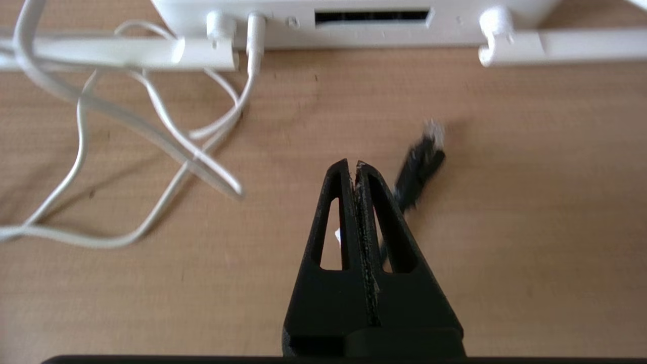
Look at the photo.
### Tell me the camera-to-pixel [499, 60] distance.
15.1 cm

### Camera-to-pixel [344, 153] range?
16.2 cm

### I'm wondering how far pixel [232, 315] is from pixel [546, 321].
13.6 cm

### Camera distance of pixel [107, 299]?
14.4 cm

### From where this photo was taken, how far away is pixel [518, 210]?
15.5 cm

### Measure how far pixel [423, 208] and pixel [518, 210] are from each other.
4.5 cm

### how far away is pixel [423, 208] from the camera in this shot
15.5 cm

